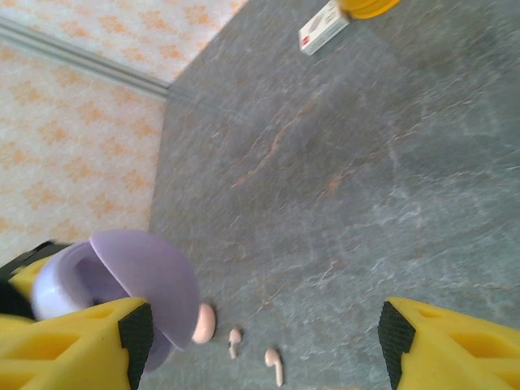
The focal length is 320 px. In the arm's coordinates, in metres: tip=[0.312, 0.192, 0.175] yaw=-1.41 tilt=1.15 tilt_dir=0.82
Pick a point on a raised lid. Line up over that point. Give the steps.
Raised lid: pixel (150, 280)
Going straight down, the gripper lands at: (489, 309)
Offset right in the picture ~ -0.025 m
Offset up in the picture ~ 0.009 m
Picture right, in the arm's axes = (cos(yaw), sin(yaw)) = (cos(-1.41), sin(-1.41)) = (0.160, -0.987)
Picture up, in the arm's axes = (-sin(yaw), cos(yaw)) = (0.987, 0.160)
Move = offset right * picture right + offset up * picture up = -0.025 * (0.160, -0.987) + 0.009 * (0.987, 0.160) = (0.005, 0.026) m
New position = tip + move = (0.312, 0.192) + (0.005, 0.026) = (0.317, 0.218) m
Distance to move = sqrt(0.005**2 + 0.026**2) = 0.026 m
Lined up before the move (within 0.02 m)? 0.026 >= 0.02, so no
